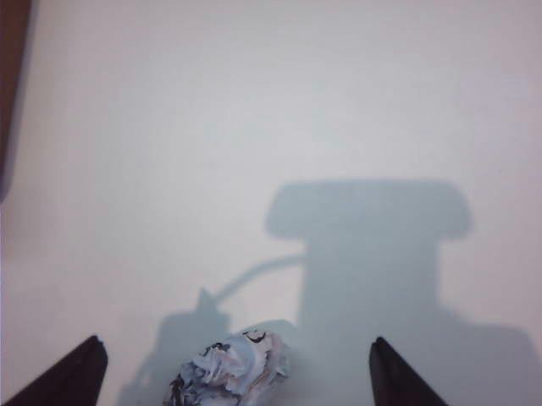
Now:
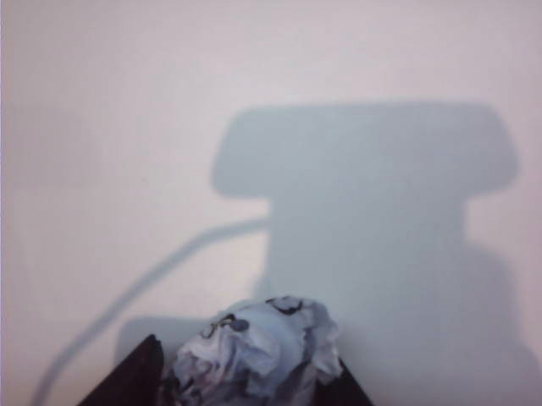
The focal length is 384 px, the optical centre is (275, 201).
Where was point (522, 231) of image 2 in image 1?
[402, 281]
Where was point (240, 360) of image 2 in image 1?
[223, 367]
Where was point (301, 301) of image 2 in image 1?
[264, 332]
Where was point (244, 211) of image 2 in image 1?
[227, 274]
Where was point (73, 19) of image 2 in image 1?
[116, 151]
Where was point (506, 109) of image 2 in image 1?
[388, 205]
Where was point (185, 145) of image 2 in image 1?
[189, 231]
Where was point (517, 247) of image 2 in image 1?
[400, 292]
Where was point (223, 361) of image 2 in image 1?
[212, 368]
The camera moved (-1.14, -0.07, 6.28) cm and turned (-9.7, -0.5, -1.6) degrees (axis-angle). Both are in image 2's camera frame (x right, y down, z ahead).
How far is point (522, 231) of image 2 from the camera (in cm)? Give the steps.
Match in image 1: (402, 281)
Lens distortion: small
With the camera's turn undone = (402, 281) rotated by (9.7, 0.5, 1.6) degrees = (402, 218)
Disparity in x = 402 - 522 = -120 px
Pixels from centre = 402 - 275 = 127 px
Depth = (focal length * move right - pixels from centre * move ahead) / disparity = (384 * (-1.14) - 127 * 6.28) / (-120) = (-437.76 - 797.56) / (-120) = -1235.32 / (-120) = 10.3 cm
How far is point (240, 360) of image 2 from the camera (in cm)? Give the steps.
Match in image 1: (223, 367)
Lens distortion: small
With the camera's turn undone = (223, 367) rotated by (9.7, 0.5, 1.6) degrees = (226, 293)
Disparity in y = 293 - 360 = -67 px
Pixels from centre = 293 - 201 = 92 px
Depth = (focal length * move down - pixels from centre * move ahead) / disparity = (384 * (-0.07) - 92 * 6.28) / (-67) = (-26.88 - 577.76) / (-67) = -604.64 / (-67) = 9.0 cm
